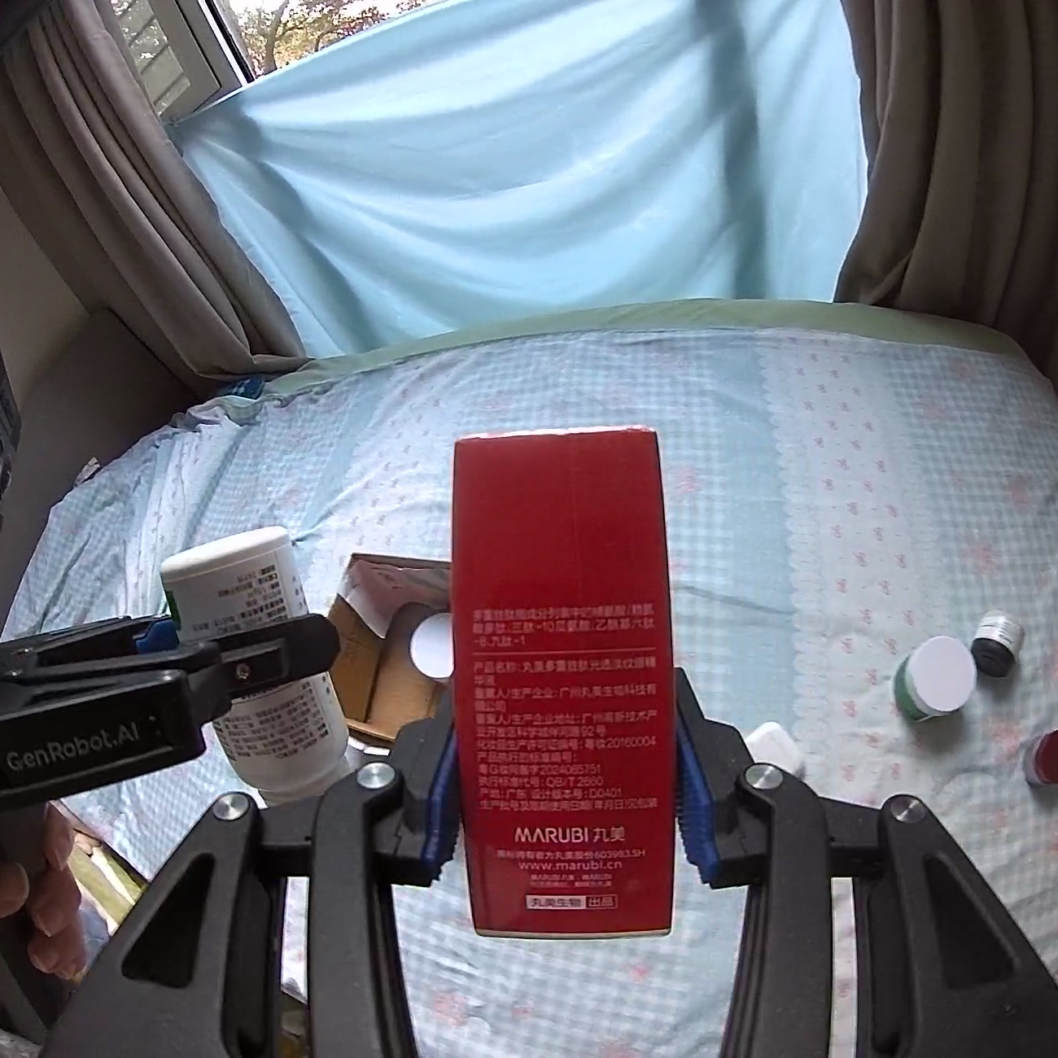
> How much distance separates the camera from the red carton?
89 mm
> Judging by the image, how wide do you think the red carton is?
40 mm
